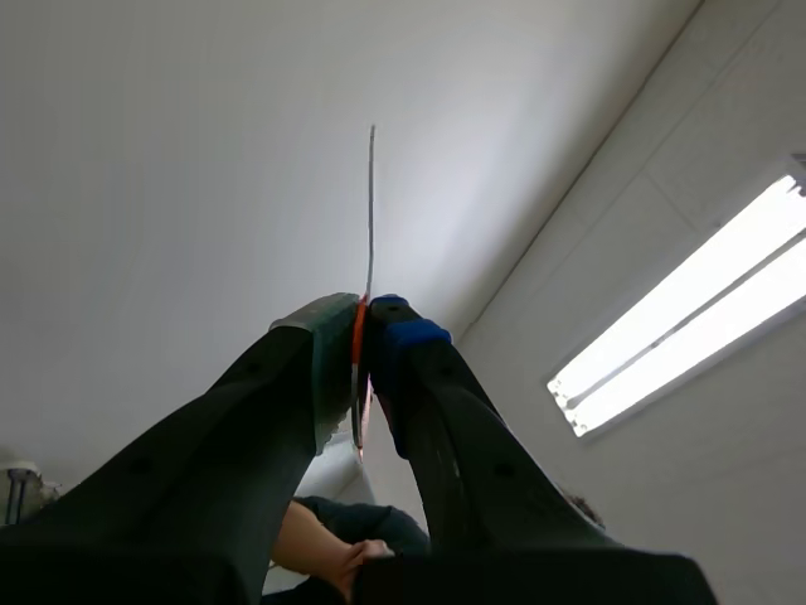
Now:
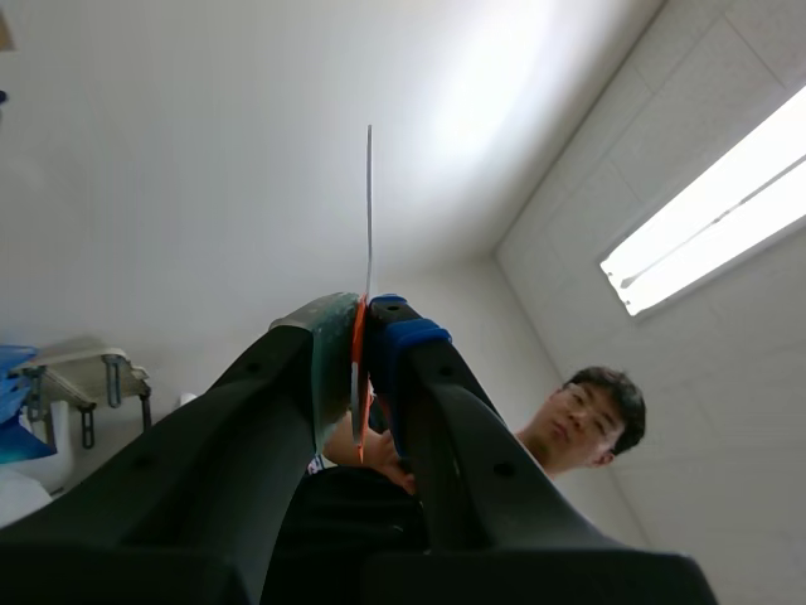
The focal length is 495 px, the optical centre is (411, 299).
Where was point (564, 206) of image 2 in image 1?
[511, 326]
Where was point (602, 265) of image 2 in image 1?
[549, 385]
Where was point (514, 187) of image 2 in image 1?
[464, 306]
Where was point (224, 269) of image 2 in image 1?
[164, 377]
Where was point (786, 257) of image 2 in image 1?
[716, 383]
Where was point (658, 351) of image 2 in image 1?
[606, 473]
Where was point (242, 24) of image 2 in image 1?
[210, 148]
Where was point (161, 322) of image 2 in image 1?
[86, 432]
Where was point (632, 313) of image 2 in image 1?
[579, 434]
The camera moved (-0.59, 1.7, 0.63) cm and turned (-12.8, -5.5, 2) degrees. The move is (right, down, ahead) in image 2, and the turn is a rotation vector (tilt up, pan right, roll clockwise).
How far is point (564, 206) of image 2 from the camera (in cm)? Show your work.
Same point in image 1: (511, 326)
Lens distortion: small
With the camera's turn undone = (511, 326) rotated by (12.8, 5.5, -2) degrees = (562, 209)
Parallax in y = 209 - 206 = 3 px, too small to triangulate
Depth: about 204.9 cm
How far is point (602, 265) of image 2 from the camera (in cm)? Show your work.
Same point in image 1: (549, 385)
Lens distortion: small
With the camera's turn undone = (549, 385) rotated by (12.8, 5.5, -2) degrees = (601, 269)
Parallax in y = 269 - 265 = 4 px, too small to triangulate
Depth: about 196.1 cm
